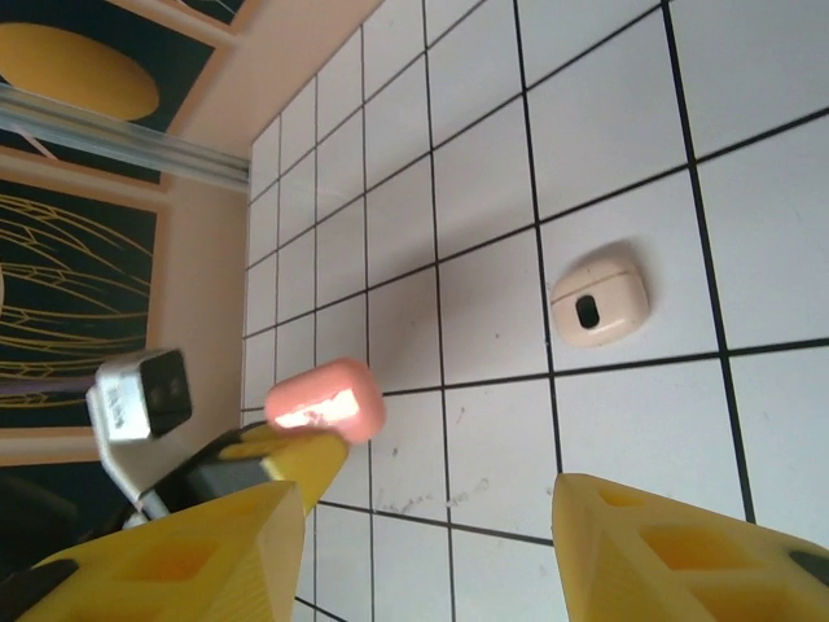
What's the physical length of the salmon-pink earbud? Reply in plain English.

End to end, the salmon-pink earbud spans about 5.8 centimeters.

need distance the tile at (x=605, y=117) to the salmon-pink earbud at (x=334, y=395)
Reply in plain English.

The real-world distance between the tile at (x=605, y=117) and the salmon-pink earbud at (x=334, y=395) is approximately 23.0 centimeters.

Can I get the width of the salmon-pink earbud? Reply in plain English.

A gripper closing on the salmon-pink earbud needs an opening of about 3.4 centimeters.

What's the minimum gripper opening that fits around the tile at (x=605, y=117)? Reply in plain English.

To grasp the tile at (x=605, y=117), the gripper must open about 9.2 centimeters.

